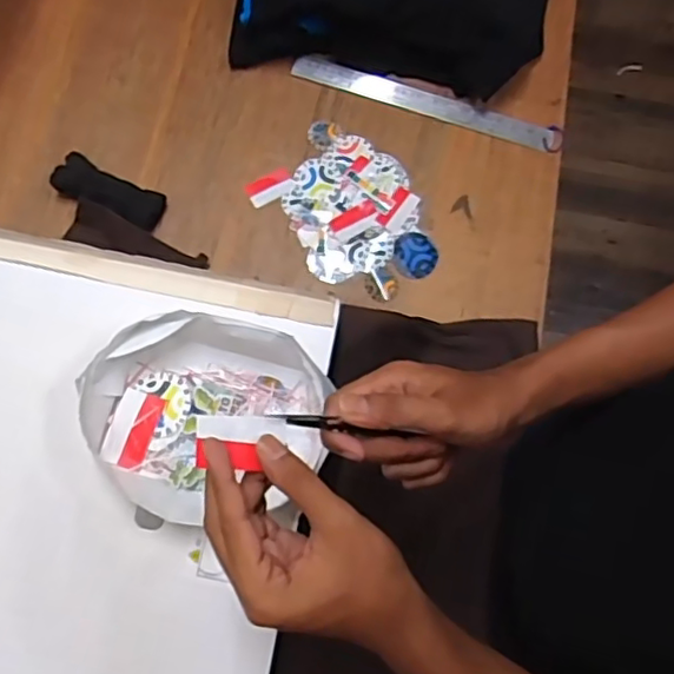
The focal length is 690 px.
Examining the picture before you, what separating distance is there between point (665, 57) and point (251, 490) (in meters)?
1.832

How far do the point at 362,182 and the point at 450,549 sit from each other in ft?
1.394

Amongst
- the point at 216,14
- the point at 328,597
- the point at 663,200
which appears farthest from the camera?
the point at 663,200

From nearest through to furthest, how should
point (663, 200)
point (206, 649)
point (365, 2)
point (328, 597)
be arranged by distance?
point (328, 597) < point (206, 649) < point (365, 2) < point (663, 200)

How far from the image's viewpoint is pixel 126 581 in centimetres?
56.2

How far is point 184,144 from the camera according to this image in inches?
32.72

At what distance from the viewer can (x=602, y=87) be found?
1.741m

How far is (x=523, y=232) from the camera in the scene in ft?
2.683

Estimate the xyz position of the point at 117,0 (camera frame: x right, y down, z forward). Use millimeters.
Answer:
(-276, -422, 866)

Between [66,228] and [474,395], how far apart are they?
585 millimetres

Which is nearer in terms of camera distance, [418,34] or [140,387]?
[140,387]

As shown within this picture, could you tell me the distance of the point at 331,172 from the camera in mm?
812

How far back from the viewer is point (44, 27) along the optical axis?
857mm

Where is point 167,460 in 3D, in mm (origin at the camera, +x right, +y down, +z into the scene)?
(-139, 101, 568)

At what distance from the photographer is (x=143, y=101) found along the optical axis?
0.844 metres

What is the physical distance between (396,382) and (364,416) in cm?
3.7

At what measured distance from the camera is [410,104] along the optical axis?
2.757 ft

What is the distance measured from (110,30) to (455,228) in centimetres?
49.3

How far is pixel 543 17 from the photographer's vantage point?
87.3 centimetres

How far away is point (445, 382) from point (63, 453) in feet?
1.096

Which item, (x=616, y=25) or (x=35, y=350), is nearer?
(x=35, y=350)

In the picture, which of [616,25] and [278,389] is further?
[616,25]

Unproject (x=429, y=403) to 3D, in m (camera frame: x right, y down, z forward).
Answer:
(0.056, 0.040, 0.418)
